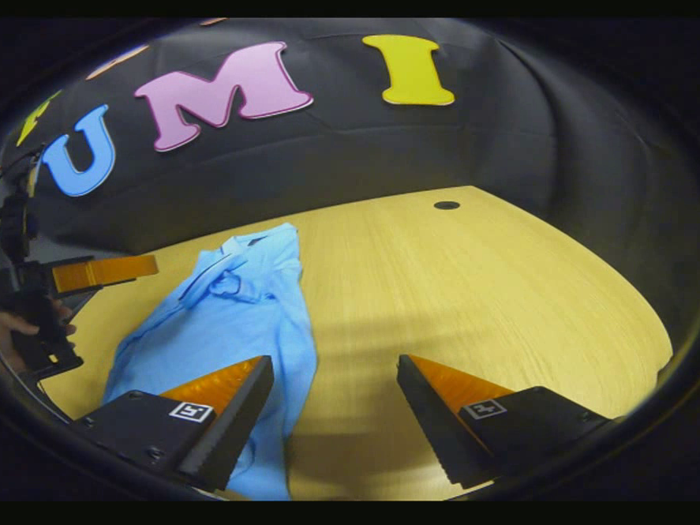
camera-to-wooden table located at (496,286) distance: 25.1 centimeters
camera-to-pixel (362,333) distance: 23.9 centimeters
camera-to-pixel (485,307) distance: 22.9 centimeters
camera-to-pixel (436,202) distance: 52.2 centimeters
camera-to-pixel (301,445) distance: 13.1 centimeters
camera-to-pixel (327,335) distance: 24.4 centimeters
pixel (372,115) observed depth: 44.2 centimeters
